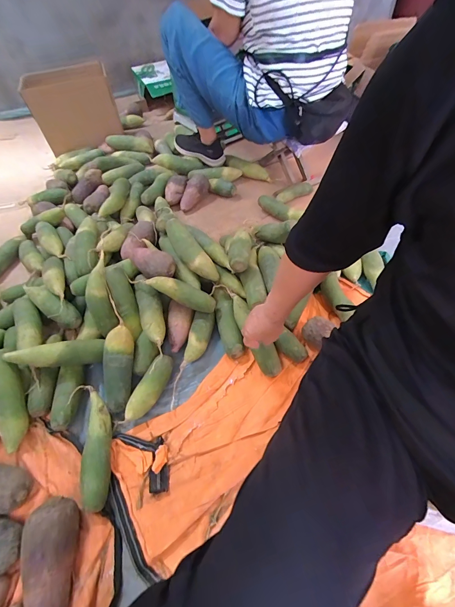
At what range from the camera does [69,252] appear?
87.5cm

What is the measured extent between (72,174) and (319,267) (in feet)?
3.86

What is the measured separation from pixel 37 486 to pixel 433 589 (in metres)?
0.72

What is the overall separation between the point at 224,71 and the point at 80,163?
0.79m

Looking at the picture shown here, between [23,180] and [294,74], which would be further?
[23,180]

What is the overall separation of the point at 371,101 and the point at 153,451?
2.189 feet

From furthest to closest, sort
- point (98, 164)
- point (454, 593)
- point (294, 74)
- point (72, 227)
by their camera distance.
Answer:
point (98, 164) > point (72, 227) > point (294, 74) > point (454, 593)

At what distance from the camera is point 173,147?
53.46 inches

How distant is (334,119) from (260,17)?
343 mm

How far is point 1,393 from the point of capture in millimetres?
631

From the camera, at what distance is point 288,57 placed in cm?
80.3

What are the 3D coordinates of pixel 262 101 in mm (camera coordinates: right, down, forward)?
(108, -618, 894)

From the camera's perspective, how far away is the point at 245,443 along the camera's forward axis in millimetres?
628

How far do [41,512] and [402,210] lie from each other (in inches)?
27.10

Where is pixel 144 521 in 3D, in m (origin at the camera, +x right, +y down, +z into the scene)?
(-0.152, 0.400, 0.555)

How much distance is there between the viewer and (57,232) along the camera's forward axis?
957 mm

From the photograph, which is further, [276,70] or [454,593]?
[276,70]

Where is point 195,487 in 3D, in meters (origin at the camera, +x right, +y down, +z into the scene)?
(-0.062, 0.354, 0.580)

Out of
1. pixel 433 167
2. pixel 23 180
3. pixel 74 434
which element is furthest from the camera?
pixel 23 180

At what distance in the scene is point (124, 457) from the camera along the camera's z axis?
2.047 ft

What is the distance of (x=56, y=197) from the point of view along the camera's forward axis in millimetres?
1119

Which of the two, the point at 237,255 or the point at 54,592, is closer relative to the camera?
the point at 54,592

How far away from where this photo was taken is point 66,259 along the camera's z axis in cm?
86.9
